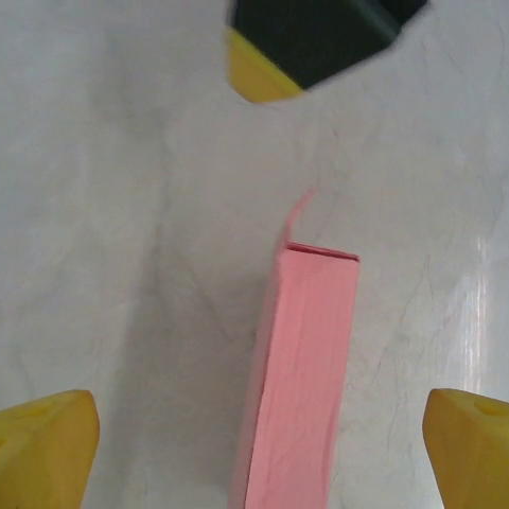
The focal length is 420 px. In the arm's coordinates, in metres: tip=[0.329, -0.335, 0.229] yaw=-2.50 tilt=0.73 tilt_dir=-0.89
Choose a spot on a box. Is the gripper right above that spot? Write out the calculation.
Box: pixel (299, 371)
Spot straight below the gripper: (266, 394)
Error right in the picture ≈ 0.016 m
Error up in the picture ≈ 0.009 m
Picture right, in the arm's axes = (cos(yaw), sin(yaw)) = (cos(-2.50), sin(-2.50)) = (-0.801, -0.598)
Picture up, in the arm's axes = (-sin(yaw), cos(yaw)) = (0.598, -0.801)
Move = error right × picture right + error up × picture up = 0.016 × (-0.801, -0.598) + 0.009 × (0.598, -0.801) = (-0.007, -0.017) m
Goal = tip + move = (0.329, -0.335) + (-0.007, -0.017) = (0.322, -0.352) m
Length of the move = √((-0.007)² + (-0.017)²) = 0.018 m
Lined up (within 0.02 m)? 0.018 < 0.02, so yes
